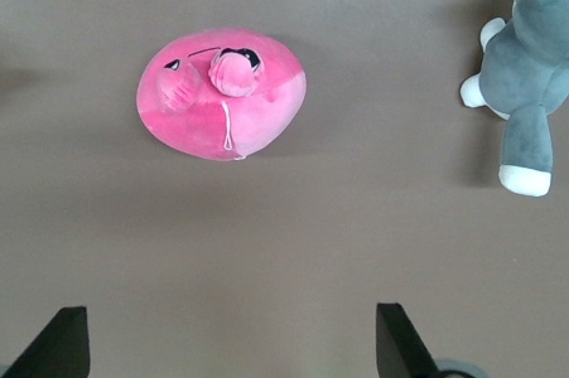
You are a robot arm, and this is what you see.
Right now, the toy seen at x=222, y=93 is 12.9 inches from the gripper tips.
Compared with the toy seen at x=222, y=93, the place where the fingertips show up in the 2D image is lower.
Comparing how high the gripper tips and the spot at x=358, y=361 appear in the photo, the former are higher.
